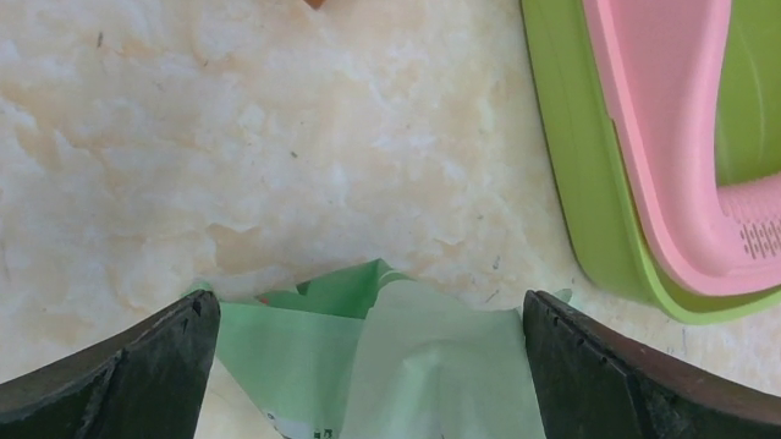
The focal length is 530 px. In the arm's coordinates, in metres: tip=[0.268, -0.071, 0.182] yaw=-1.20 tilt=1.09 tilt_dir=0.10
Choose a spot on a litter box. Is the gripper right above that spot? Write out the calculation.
Litter box: at (609, 243)
Spot straight below the gripper: (233, 309)
Offset right in the image ≈ 0.249 m
Offset up in the image ≈ 0.047 m
Image right, in the arm's axes = (cos(yaw), sin(yaw)) = (cos(-1.20), sin(-1.20)) = (0.362, -0.932)
Image up, in the arm's axes = (-sin(yaw), cos(yaw)) = (0.932, 0.362)
Move = offset right × image right + offset up × image up = 0.249 × (0.362, -0.932) + 0.047 × (0.932, 0.362) = (0.134, -0.215) m
Target = tip + move = (0.268, -0.071) + (0.134, -0.215) = (0.402, -0.286) m
Distance to move = √(0.134² + (-0.215)²) = 0.253 m
Lined up (within 0.02 m)? 0.253 ≥ 0.02, so no
